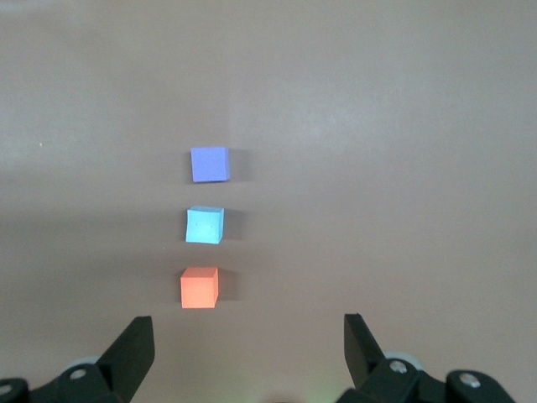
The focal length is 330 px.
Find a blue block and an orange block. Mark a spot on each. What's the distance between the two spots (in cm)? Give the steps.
Blue block: at (204, 220), depth ≈ 59.1 cm
Orange block: at (198, 280), depth ≈ 60.8 cm
Gap in the image plane ≈ 11.5 cm
Depth gap = 60.8 − 59.1 = 1.7 cm
Total distance = √(gap in the image plane² + depth gap²) = √(11.5² + 1.7²) = 11.6 cm
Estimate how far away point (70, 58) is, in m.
0.61
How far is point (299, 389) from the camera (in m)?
0.70
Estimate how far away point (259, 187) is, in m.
0.64
